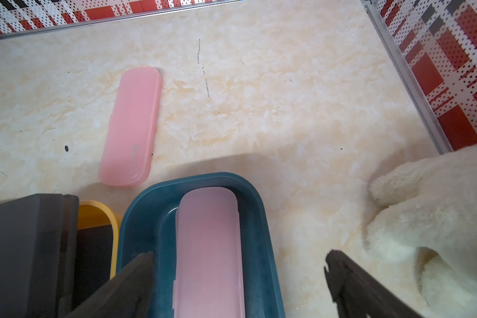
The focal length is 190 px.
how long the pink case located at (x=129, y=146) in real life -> ~22.8 centimetres
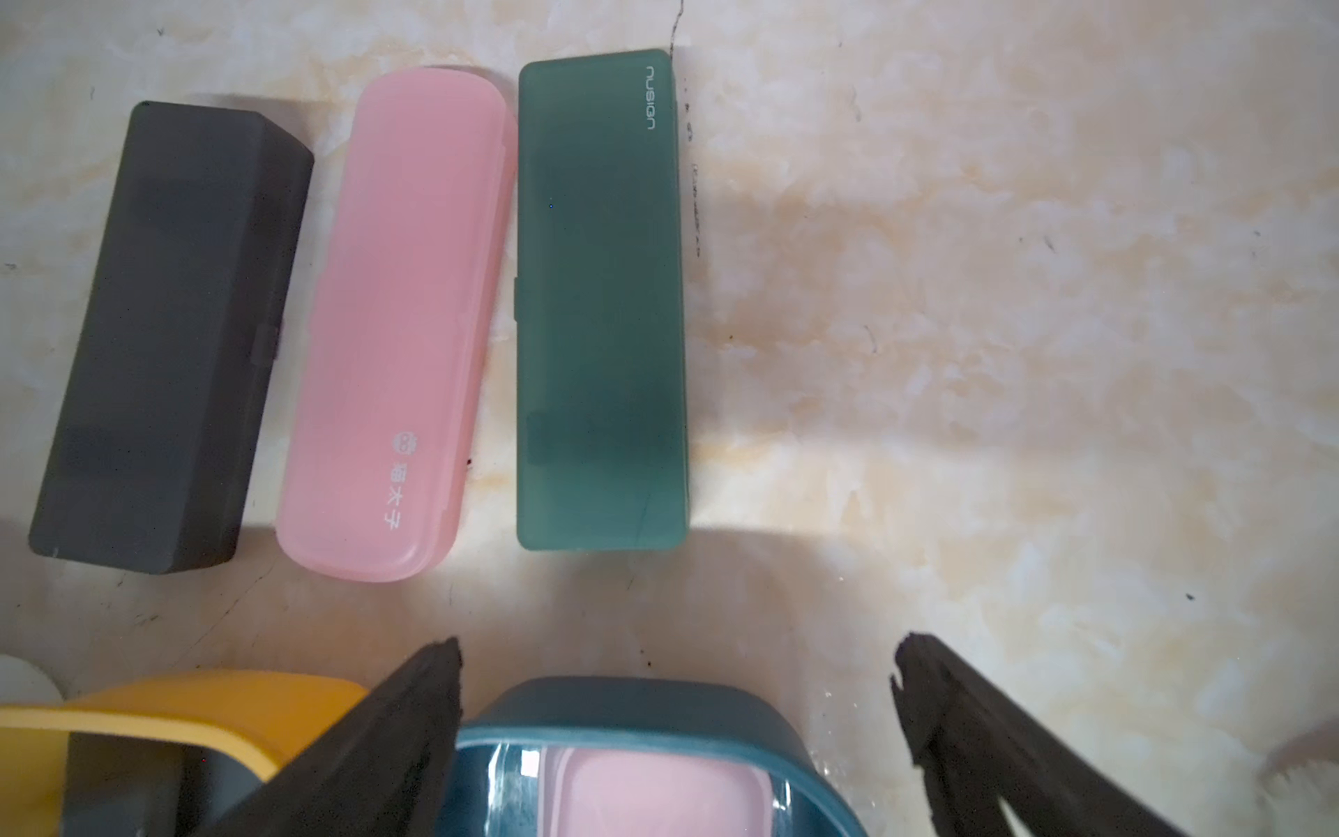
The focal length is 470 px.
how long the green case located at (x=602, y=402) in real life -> ~20.0 centimetres
